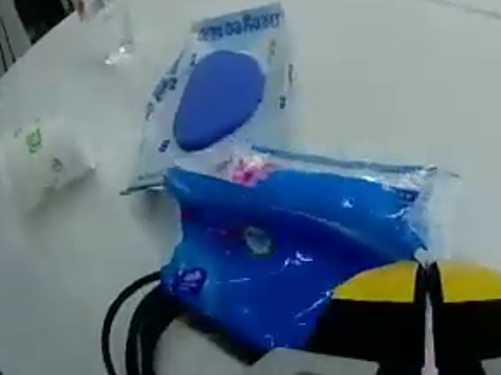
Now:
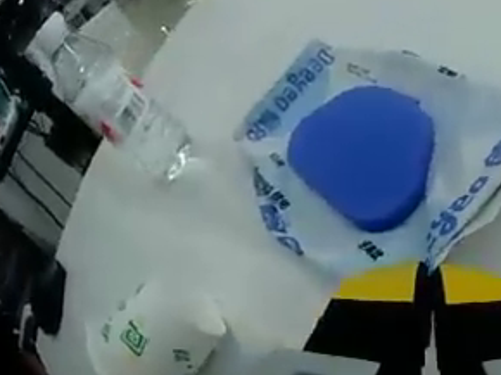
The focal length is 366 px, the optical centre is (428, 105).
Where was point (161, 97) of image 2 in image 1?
[127, 1]
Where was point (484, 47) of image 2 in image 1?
[349, 59]
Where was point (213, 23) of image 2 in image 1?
out of view
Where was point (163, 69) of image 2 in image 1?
out of view
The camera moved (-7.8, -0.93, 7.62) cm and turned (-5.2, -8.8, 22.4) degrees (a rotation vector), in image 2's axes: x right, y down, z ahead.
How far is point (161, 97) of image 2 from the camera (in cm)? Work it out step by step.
Match in image 1: (127, 1)
Lens distortion: too large to triangulate
Depth ≈ 37.1 cm
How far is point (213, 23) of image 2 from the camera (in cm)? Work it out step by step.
Match in image 1: out of view, so can't triangulate
Depth ≈ 44.7 cm
